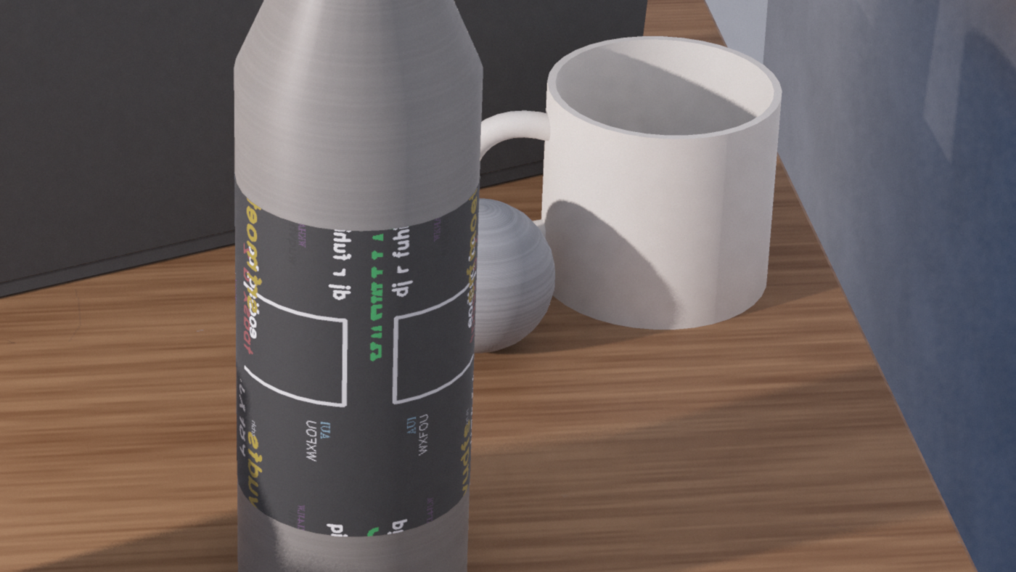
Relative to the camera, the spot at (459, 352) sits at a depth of 1.06 metres.
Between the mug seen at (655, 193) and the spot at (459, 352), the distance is 0.20 metres.
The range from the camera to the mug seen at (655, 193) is 1.24 metres.
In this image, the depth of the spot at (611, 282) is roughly 1.27 metres.
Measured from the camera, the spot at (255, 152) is 1.02 metres away.
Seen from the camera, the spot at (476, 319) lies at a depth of 1.22 metres.
